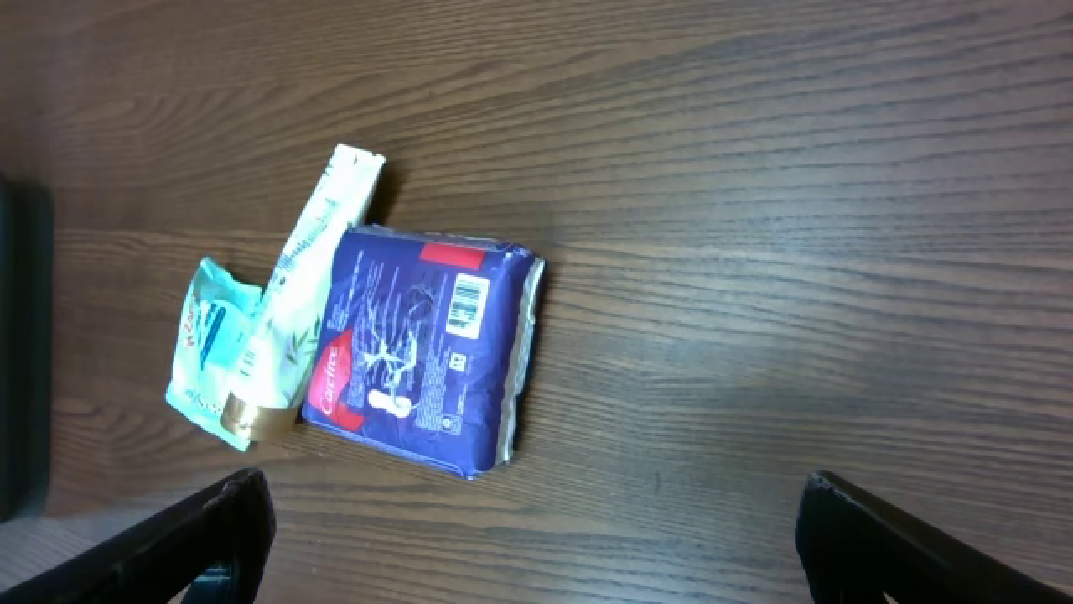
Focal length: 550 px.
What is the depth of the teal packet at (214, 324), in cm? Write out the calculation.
Real size ≈ 12.6 cm
Endpoints: (206, 430), (219, 266)
Size in pixels = √((219 - 206)² + (430 - 266)²) = 165 px
Distance from the camera = focal length · real size / size in pixels = 550 · 12.6 / 165 = 42.0 cm
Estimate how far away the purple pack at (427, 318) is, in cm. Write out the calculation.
Real size ≈ 12.7 cm
Endpoints: (402, 457), (442, 236)
Size in pixels = √((442 - 402)² + (457 - 236)²) = 225 px
Distance from the camera = focal length · real size / size in pixels = 550 · 12.7 / 225 = 31.0 cm
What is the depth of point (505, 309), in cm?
29.4
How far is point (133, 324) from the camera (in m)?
0.48
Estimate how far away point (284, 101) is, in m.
0.43
